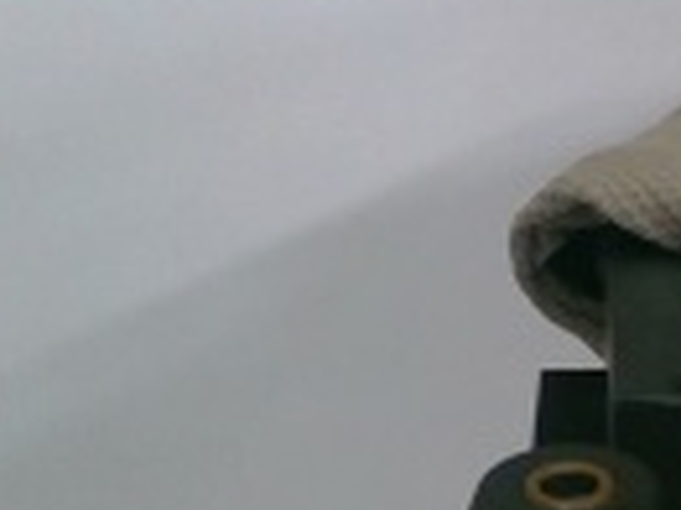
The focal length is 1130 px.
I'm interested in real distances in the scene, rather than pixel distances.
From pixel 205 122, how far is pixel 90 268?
33mm

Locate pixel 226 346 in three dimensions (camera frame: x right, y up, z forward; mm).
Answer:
(-15, -13, 170)

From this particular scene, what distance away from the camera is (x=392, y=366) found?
6.67 inches

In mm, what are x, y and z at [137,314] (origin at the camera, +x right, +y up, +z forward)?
(-28, -9, 173)

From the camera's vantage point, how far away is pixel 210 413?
0.164m

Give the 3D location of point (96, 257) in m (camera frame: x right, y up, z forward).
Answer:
(-0.034, -0.001, 0.179)

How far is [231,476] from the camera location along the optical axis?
15.8 cm

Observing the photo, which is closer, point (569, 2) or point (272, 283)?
point (272, 283)

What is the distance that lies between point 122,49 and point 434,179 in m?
0.057

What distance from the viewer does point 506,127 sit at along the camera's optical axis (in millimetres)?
199

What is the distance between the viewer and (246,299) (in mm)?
175

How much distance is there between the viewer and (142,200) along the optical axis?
0.608 feet

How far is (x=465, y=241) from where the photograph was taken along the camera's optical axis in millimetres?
184

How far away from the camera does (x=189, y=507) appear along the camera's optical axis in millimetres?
156

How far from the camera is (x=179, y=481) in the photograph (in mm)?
158

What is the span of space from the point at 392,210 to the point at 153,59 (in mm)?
49

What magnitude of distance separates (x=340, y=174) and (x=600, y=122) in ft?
0.160

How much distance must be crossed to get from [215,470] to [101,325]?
0.028m
